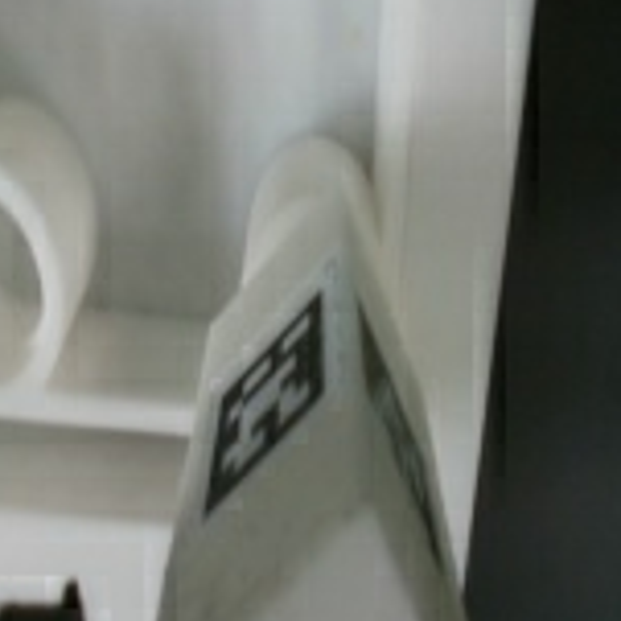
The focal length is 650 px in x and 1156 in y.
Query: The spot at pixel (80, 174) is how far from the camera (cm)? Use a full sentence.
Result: The distance from the camera to the spot at pixel (80, 174) is 14.7 centimetres.
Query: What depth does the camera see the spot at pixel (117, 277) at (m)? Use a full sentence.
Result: Along the camera's viewing axis, the spot at pixel (117, 277) is 0.157 metres out.
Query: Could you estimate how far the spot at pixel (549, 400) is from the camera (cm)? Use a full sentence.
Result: Looking through the camera, the spot at pixel (549, 400) is about 17.1 centimetres away.
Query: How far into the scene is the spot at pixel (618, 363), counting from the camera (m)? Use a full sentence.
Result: Relative to the camera, the spot at pixel (618, 363) sits at a depth of 0.169 metres.
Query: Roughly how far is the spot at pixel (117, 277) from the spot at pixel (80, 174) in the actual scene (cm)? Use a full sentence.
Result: A string stretched from the spot at pixel (117, 277) to the spot at pixel (80, 174) would measure 1.7 centimetres.
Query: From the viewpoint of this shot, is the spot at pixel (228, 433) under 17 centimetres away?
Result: Yes.
